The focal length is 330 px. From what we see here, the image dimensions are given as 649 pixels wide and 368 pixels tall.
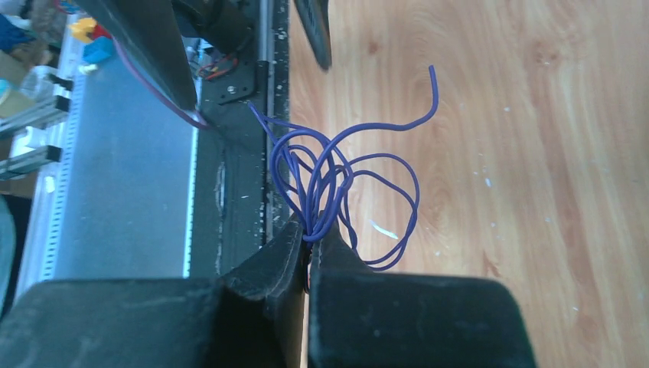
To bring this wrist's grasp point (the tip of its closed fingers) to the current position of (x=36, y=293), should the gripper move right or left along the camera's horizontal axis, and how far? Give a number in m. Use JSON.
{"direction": "left", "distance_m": 0.024}

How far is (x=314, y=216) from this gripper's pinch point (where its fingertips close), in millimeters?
21

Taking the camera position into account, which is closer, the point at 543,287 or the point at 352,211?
the point at 543,287

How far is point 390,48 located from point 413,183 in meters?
0.159

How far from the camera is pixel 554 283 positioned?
25.8 centimetres

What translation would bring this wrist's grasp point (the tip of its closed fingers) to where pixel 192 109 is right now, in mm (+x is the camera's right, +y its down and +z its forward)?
(-62, -56, 23)

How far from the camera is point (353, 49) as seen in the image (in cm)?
39.4

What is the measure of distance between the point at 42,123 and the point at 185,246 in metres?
0.543

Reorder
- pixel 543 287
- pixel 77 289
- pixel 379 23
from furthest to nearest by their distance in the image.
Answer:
pixel 379 23, pixel 543 287, pixel 77 289

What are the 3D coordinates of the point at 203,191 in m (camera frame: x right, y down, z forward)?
(-0.163, 0.013, 0.453)

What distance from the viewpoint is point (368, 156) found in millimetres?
355

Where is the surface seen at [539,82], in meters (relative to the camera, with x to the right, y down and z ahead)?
(0.197, -0.090, 0.293)

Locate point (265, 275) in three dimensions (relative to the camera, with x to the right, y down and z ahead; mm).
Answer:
(-13, 22, 78)

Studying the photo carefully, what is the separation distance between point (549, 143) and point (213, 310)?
323mm

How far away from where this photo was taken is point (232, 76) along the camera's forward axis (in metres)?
0.467

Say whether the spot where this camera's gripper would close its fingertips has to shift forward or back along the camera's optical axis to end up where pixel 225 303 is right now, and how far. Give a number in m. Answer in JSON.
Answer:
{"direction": "back", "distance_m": 0.109}

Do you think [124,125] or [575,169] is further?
[124,125]

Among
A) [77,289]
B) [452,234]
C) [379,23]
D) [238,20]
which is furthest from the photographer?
[238,20]

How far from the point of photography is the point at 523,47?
12.02 inches

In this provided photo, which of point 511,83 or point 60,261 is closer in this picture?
point 511,83

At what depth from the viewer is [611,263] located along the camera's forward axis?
0.245 metres

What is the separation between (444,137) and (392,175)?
6.2 centimetres

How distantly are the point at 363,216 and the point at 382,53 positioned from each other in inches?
7.38

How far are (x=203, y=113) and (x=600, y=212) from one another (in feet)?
1.554

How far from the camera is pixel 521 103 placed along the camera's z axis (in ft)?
0.971

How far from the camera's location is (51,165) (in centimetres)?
66.1

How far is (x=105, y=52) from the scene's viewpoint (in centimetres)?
64.5
